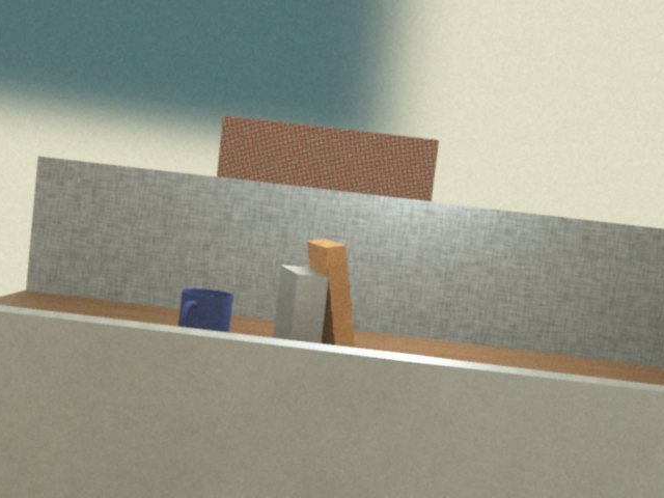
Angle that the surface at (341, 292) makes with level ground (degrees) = 90
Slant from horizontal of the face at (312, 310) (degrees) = 90
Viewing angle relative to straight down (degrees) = 86
